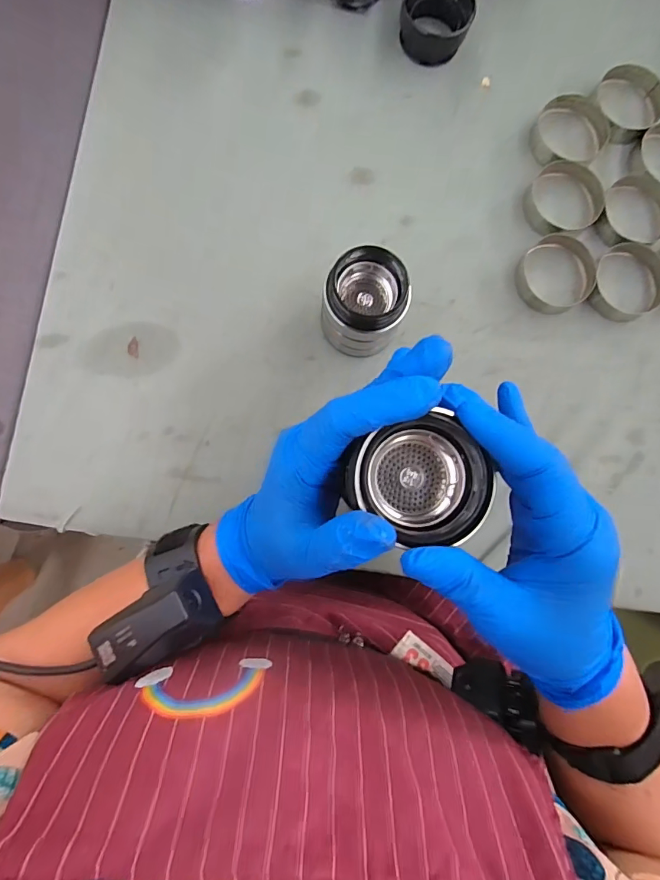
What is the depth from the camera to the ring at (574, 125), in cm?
41.9
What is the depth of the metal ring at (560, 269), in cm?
39.8
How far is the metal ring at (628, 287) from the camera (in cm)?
40.6
